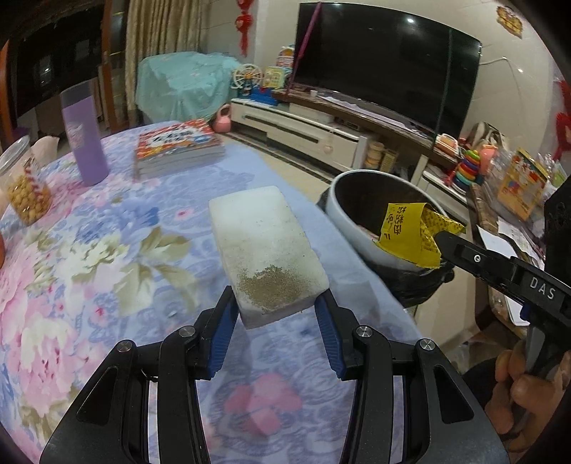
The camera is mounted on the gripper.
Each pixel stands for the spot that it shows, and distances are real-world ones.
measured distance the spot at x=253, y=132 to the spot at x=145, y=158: 1.537 metres.
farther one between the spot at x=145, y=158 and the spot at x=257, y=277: The spot at x=145, y=158.
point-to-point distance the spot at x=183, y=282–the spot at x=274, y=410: 0.139 metres.
